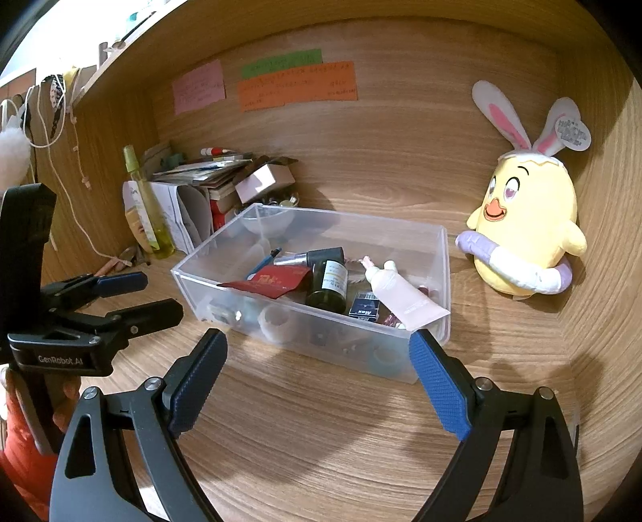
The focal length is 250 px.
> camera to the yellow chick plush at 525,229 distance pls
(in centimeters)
18.2 cm
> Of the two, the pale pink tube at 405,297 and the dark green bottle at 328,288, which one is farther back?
the dark green bottle
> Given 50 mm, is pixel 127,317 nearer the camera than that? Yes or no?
no
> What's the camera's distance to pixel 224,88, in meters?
0.346 m
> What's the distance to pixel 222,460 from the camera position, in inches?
5.7 in
